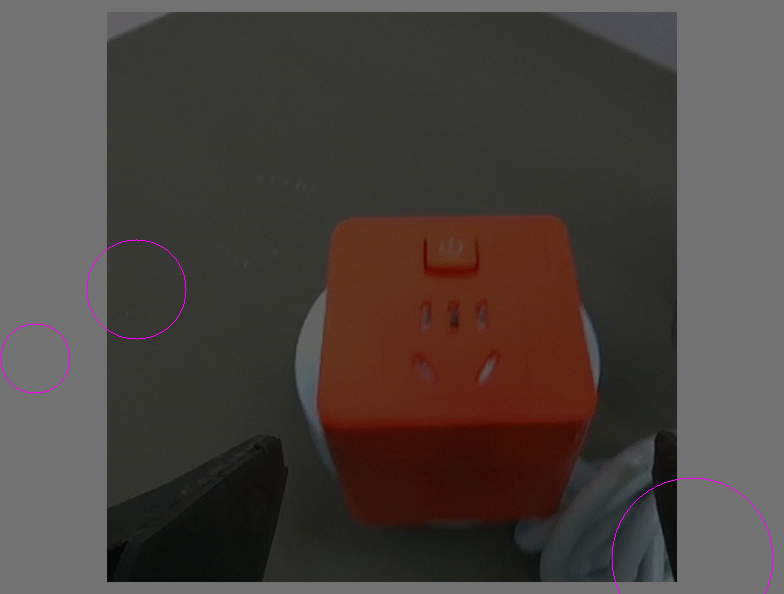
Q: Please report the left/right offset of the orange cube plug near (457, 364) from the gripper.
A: left: 2 mm
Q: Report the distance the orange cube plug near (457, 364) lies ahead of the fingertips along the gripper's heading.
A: 5 mm
